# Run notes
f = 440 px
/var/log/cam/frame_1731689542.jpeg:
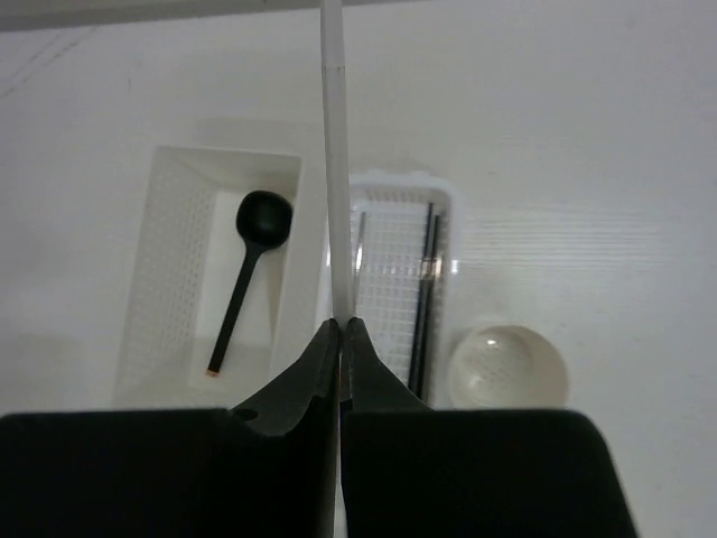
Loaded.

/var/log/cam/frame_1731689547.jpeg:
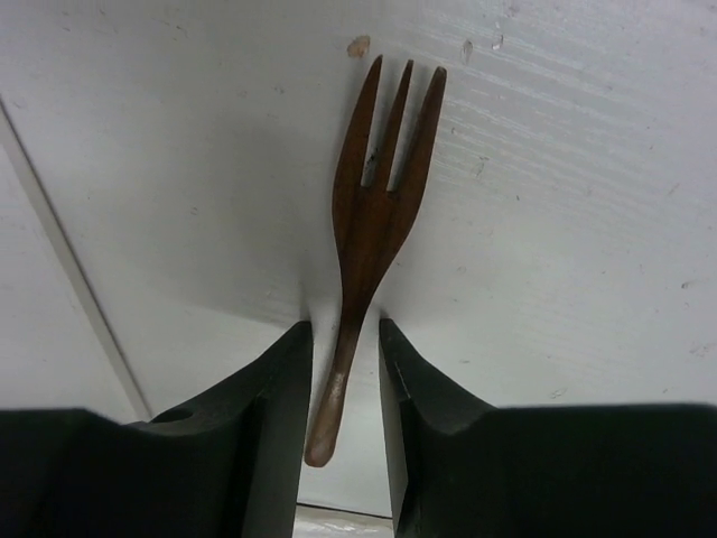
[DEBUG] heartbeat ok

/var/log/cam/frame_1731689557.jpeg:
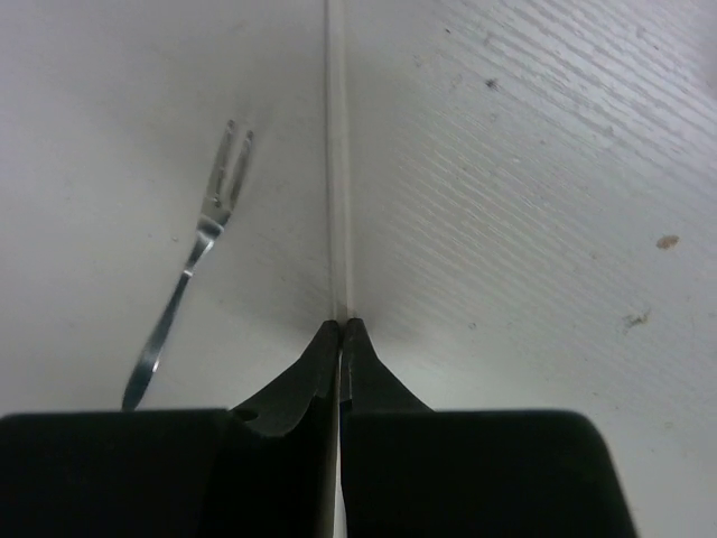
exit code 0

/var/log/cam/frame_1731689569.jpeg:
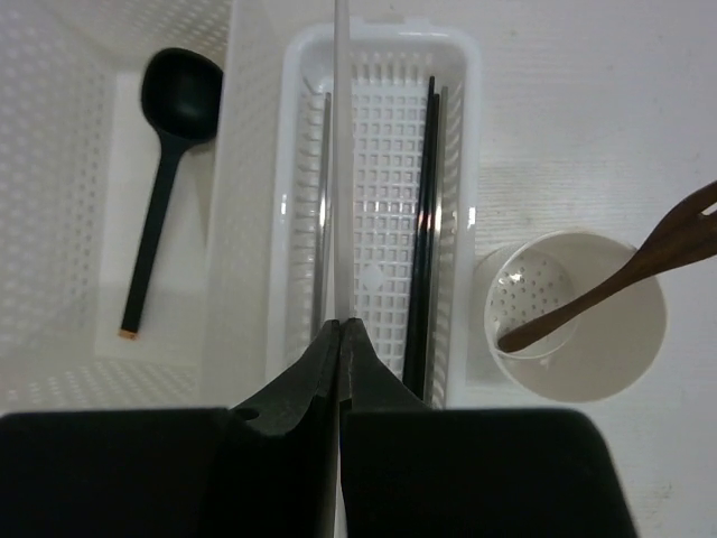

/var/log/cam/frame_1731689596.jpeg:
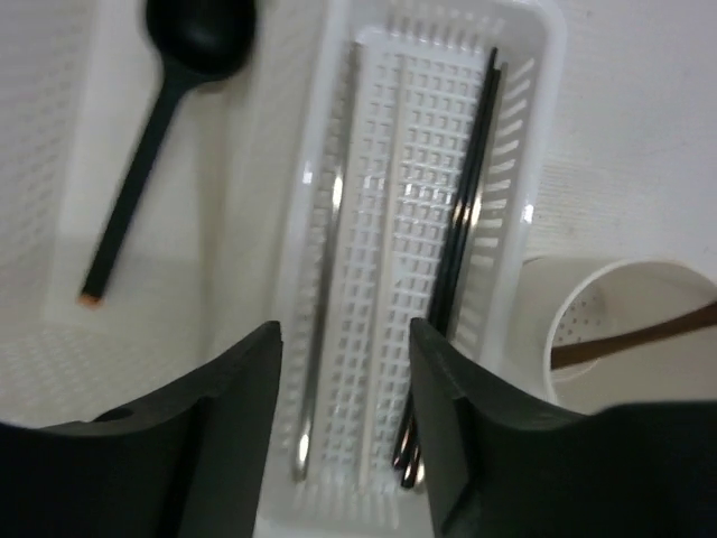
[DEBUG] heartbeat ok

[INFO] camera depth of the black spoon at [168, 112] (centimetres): 19.6
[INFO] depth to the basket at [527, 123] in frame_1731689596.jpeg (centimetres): 20.7
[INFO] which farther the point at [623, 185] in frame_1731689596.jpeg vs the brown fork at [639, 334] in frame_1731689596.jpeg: point at [623, 185] in frame_1731689596.jpeg
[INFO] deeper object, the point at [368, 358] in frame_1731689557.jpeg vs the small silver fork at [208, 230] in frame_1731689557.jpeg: small silver fork at [208, 230] in frame_1731689557.jpeg
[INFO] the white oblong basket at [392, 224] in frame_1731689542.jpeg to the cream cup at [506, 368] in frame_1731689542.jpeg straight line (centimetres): 15.2
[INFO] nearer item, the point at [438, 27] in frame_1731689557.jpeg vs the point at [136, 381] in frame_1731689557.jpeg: point at [438, 27] in frame_1731689557.jpeg
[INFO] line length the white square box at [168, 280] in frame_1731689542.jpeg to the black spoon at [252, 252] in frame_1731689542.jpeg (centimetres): 7.4
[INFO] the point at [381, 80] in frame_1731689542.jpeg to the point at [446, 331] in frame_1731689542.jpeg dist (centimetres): 23.1
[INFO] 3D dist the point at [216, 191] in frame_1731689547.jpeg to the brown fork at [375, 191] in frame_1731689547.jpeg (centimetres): 4.3
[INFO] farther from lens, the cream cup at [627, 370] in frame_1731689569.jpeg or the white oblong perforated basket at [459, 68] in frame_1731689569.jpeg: white oblong perforated basket
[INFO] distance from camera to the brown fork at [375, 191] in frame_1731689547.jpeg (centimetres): 11.5
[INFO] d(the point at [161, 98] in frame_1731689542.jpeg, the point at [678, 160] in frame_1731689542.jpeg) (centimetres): 46.9
